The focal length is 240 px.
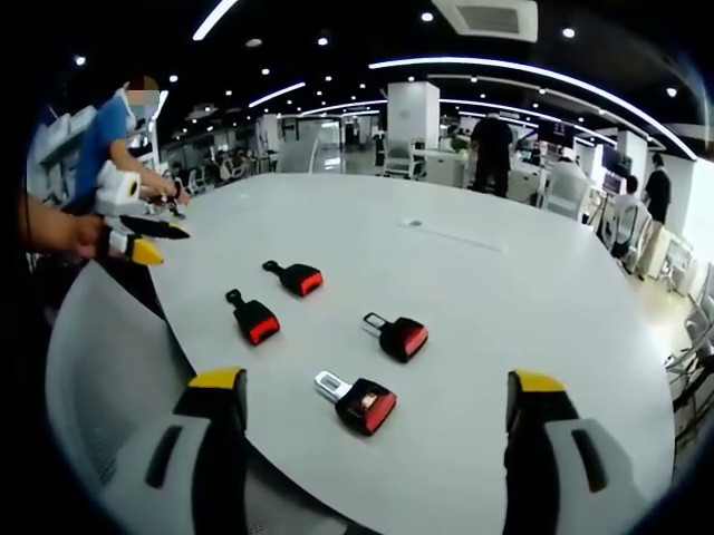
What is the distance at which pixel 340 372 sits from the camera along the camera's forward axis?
0.261m

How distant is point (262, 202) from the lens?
3.058 feet

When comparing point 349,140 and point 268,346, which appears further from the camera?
point 349,140

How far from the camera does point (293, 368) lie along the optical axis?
26.4 centimetres

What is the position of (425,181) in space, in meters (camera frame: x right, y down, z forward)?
(0.857, -1.294, 3.139)

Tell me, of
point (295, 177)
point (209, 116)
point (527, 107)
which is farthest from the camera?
point (209, 116)

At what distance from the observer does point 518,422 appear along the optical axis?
0.061 metres

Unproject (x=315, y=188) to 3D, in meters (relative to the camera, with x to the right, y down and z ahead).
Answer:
(-0.246, -0.398, 1.073)

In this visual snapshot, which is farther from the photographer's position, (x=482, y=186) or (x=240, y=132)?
(x=240, y=132)

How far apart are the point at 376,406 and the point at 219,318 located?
11.60 inches

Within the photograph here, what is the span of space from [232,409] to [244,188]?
4.947ft

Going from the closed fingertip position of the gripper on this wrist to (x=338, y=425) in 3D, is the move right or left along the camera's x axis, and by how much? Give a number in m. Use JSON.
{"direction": "left", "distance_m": 0.032}

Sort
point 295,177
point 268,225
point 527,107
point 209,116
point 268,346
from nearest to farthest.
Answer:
1. point 268,346
2. point 268,225
3. point 295,177
4. point 527,107
5. point 209,116

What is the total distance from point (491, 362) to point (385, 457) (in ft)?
0.584

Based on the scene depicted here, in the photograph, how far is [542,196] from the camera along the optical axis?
214.7 cm

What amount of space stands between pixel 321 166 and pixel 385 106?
7.792 feet

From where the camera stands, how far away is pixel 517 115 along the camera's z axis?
409.8cm

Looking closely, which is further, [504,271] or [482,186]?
[482,186]

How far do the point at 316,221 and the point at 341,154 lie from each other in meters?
5.673

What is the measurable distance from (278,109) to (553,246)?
24.932 feet

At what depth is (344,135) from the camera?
5.719 metres

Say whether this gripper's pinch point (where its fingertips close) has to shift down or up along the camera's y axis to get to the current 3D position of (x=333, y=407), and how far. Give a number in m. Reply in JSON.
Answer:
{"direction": "down", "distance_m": 0.086}

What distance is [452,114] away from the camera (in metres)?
5.068

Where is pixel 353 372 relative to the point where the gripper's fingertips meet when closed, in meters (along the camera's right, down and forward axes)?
(-0.019, 0.059, 0.135)

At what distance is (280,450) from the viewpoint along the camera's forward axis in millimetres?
173

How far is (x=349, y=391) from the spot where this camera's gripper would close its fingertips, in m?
0.109

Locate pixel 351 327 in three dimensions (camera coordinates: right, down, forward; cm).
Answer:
(-2.0, 7.9, 32.4)
